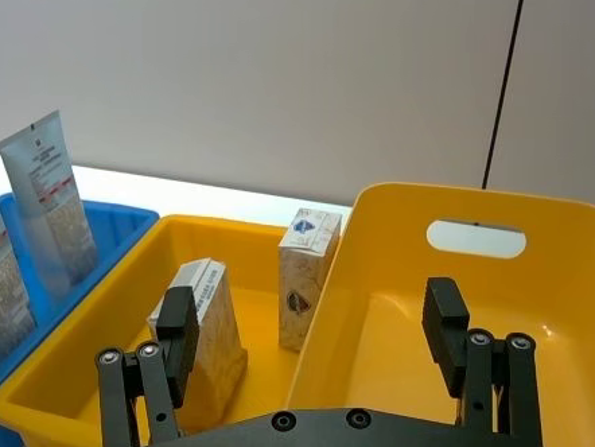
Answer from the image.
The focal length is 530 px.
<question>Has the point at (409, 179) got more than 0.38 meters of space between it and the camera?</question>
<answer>yes</answer>
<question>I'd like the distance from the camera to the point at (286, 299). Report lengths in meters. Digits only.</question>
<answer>0.404</answer>
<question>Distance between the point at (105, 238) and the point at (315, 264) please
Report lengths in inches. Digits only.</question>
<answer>9.2</answer>
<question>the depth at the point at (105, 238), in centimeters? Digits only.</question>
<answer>50.4</answer>
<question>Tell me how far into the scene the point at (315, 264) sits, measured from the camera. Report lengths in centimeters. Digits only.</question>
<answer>37.8</answer>
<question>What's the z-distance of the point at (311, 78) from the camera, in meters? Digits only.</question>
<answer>0.577</answer>
